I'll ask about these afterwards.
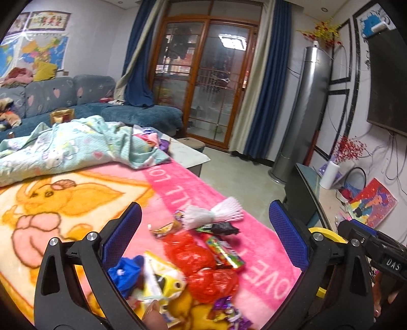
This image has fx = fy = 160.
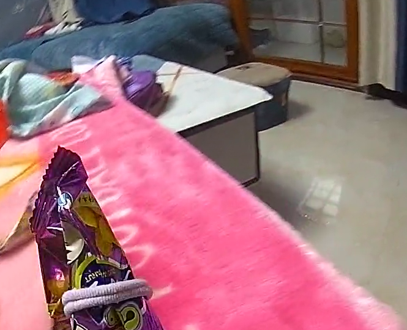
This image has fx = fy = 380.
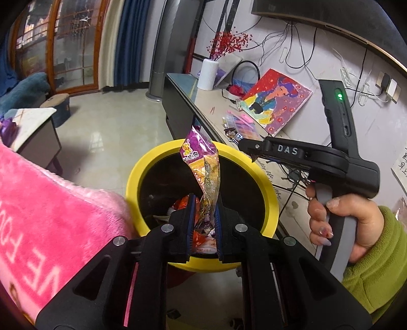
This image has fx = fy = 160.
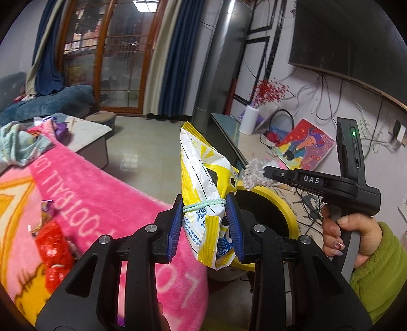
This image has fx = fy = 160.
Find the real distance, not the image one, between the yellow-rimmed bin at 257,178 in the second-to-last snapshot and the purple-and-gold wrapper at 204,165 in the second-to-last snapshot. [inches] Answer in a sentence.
I get 9.4 in.

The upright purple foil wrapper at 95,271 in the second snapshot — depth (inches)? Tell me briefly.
Somewhere near 3.7 in.

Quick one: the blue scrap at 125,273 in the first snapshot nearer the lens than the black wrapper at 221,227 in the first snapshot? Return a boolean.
true

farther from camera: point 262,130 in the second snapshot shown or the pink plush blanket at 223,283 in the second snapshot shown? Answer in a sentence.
Point 262,130 in the second snapshot shown is further away.

